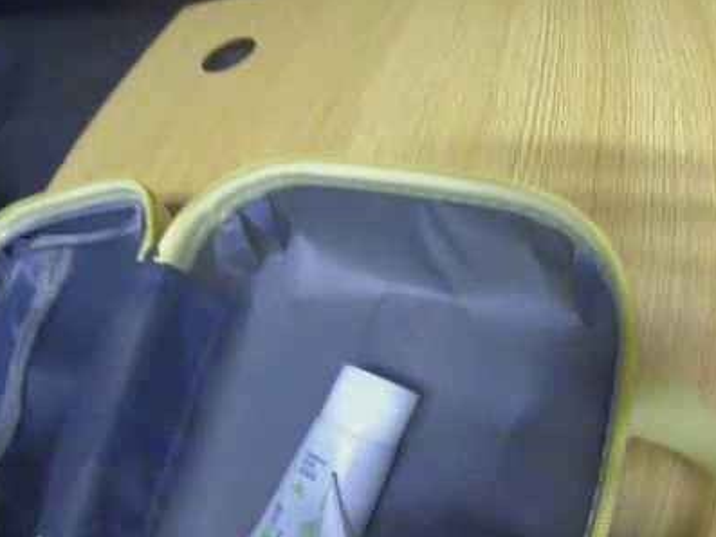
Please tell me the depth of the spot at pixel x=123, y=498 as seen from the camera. Depth: 21 cm.
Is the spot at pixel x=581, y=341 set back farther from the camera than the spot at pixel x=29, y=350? No.
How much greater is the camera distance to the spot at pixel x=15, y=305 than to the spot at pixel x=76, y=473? That's about 12 cm.
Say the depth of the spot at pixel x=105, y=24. It's 47 cm away.
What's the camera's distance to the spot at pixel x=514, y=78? 35 cm from the camera.
